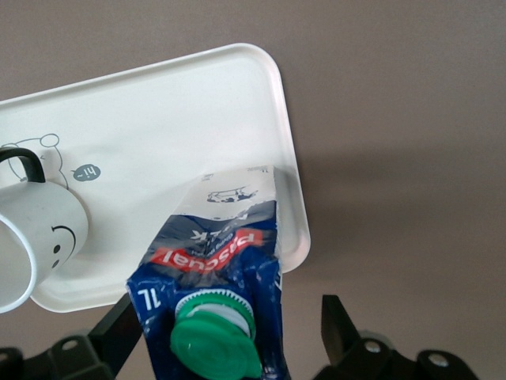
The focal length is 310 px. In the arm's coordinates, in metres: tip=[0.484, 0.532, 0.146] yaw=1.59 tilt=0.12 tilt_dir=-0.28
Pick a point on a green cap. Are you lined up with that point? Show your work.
Green cap: at (215, 347)
Where the gripper would land: (248, 216)
Gap right in the image ≈ -0.002 m
Gap up in the image ≈ 0.017 m, ignoring height (the point only appears below the landing spot because of the viewpoint)
Image right, in the arm's axes = (cos(yaw), sin(yaw)) = (cos(1.59), sin(1.59)) = (-0.019, 1.000)
Image up, in the arm's axes = (-sin(yaw), cos(yaw)) = (-1.000, -0.019)
Move = gap right · image right + gap up · image up = -0.002 · (-0.019, 1.000) + 0.017 · (-1.000, -0.019) = (-0.017, -0.002) m
Target = tip + move = (0.484, 0.532) + (-0.017, -0.002) = (0.467, 0.530) m
Length of the move = √((-0.017)² + (-0.002)²) = 0.017 m
Lined up (within 0.02 m)? 0.017 < 0.02, so yes
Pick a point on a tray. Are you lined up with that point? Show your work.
Tray: at (125, 138)
Where the gripper would land: (248, 216)
Gap right in the image ≈ -0.116 m
Gap up in the image ≈ 0.078 m
Image right, in the arm's axes = (cos(yaw), sin(yaw)) = (cos(1.59), sin(1.59)) = (-0.019, 1.000)
Image up, in the arm's axes = (-sin(yaw), cos(yaw)) = (-1.000, -0.019)
Move = gap right · image right + gap up · image up = -0.116 · (-0.019, 1.000) + 0.078 · (-1.000, -0.019) = (-0.076, -0.117) m
Target = tip + move = (0.484, 0.532) + (-0.076, -0.117) = (0.408, 0.415) m
Length of the move = √((-0.076)² + (-0.117)²) = 0.140 m
Lined up (within 0.02 m)? 0.140 ≥ 0.02, so no
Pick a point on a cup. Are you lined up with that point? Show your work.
Cup: at (43, 218)
Where the gripper would land: (248, 216)
Gap right in the image ≈ -0.167 m
Gap up in the image ≈ 0.017 m
Image right, in the arm's axes = (cos(yaw), sin(yaw)) = (cos(1.59), sin(1.59)) = (-0.019, 1.000)
Image up, in the arm's axes = (-sin(yaw), cos(yaw)) = (-1.000, -0.019)
Move = gap right · image right + gap up · image up = -0.167 · (-0.019, 1.000) + 0.017 · (-1.000, -0.019) = (-0.014, -0.167) m
Target = tip + move = (0.484, 0.532) + (-0.014, -0.167) = (0.470, 0.365) m
Length of the move = √((-0.014)² + (-0.167)²) = 0.168 m
Lined up (within 0.02 m)? 0.168 ≥ 0.02, so no
